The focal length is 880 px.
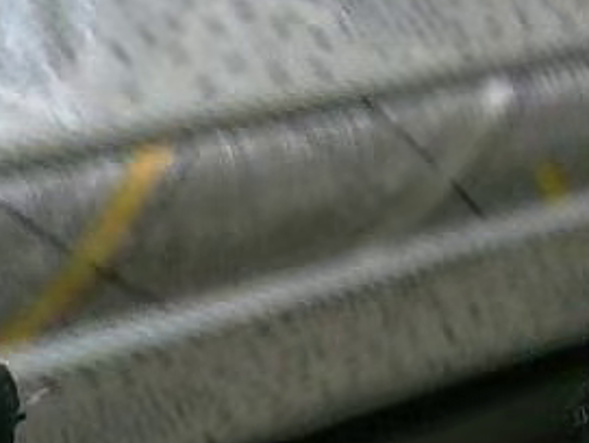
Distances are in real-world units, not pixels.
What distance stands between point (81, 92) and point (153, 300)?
0.080 metres

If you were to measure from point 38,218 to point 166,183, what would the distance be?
45 mm

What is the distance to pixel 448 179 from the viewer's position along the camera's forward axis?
0.362 m

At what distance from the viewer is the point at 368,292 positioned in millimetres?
377

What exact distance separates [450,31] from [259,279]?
12.4 cm

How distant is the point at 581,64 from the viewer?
1.237ft

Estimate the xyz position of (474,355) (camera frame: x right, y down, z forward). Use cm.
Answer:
(9.4, 7.1, 45.9)

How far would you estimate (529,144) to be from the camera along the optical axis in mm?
376

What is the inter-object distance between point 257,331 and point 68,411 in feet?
0.271

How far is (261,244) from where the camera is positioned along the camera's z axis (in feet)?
1.093

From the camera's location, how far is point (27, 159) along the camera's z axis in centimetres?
27.8

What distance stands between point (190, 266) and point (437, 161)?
108 millimetres

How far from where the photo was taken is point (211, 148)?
1.008 feet

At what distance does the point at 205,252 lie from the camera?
32.3 centimetres

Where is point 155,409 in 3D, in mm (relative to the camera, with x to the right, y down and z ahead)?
(-59, 80, 362)

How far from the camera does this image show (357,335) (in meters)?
0.397

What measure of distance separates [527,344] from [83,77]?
287mm

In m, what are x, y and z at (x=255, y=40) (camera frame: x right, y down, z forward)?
(-0.015, -0.066, 0.335)
